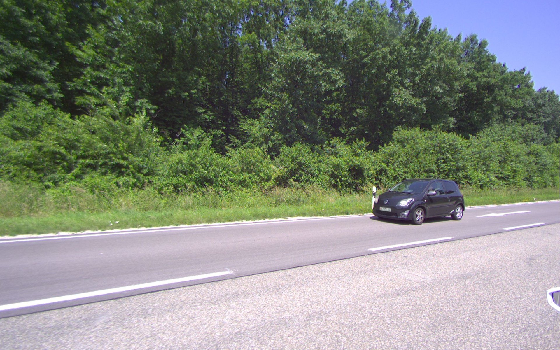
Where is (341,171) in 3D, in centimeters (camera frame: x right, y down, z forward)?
(367, -35, 1769)

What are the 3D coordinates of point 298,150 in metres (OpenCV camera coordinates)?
(0.92, -1.43, 16.09)

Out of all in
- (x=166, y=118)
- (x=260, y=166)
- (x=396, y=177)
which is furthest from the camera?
(x=166, y=118)

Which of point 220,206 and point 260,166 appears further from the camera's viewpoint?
point 260,166

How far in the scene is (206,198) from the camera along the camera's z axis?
11042 millimetres

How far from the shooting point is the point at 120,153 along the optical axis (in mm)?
12061

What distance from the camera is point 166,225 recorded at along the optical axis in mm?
7775

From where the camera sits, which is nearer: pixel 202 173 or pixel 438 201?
pixel 438 201

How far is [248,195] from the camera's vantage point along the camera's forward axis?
12468 millimetres

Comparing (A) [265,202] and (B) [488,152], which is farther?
(B) [488,152]

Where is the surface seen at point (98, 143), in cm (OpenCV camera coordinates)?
(-727, -128, 1136)

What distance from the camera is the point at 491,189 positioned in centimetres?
2323

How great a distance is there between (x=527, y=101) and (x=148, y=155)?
6407 cm

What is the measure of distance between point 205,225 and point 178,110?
61.3 feet

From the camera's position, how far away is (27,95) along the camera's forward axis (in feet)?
56.0

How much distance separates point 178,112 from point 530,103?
5945 centimetres

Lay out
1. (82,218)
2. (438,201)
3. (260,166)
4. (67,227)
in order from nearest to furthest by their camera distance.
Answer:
(67,227), (82,218), (438,201), (260,166)

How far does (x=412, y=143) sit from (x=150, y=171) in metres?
18.2

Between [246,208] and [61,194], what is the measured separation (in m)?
6.19

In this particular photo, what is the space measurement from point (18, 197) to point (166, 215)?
4644mm

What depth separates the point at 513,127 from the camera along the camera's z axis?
32.9 m

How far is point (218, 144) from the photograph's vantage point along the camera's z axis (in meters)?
31.7

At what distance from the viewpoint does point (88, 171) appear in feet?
34.5
